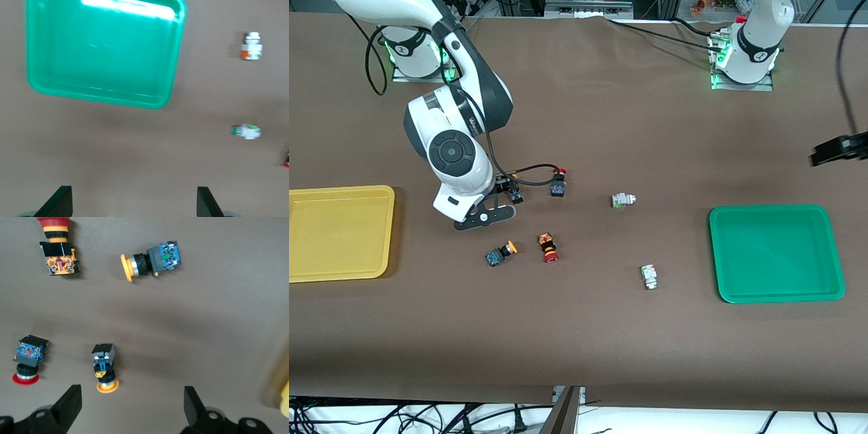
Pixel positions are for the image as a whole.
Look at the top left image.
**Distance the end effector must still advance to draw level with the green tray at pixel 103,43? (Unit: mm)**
346 millimeters

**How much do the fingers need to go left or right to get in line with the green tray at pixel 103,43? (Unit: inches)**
3.8 inches to the left

